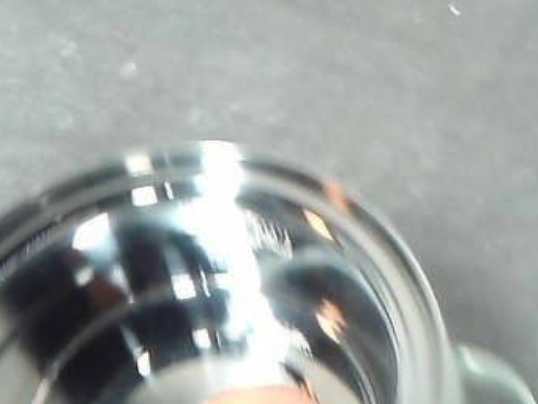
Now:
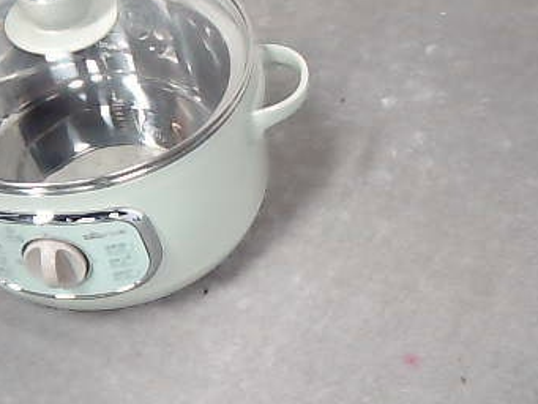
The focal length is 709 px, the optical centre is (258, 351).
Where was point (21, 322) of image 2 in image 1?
out of view
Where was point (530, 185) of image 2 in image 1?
out of view
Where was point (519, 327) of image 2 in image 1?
out of view
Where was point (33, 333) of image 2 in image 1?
out of view
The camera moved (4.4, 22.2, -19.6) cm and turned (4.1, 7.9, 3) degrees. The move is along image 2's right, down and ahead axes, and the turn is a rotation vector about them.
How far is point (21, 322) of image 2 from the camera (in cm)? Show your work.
Match in image 1: out of view, so can't triangulate
Estimated depth ≈ 52.3 cm
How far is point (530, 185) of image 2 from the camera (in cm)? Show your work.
Match in image 1: out of view, so can't triangulate
Estimated depth ≈ 56.8 cm
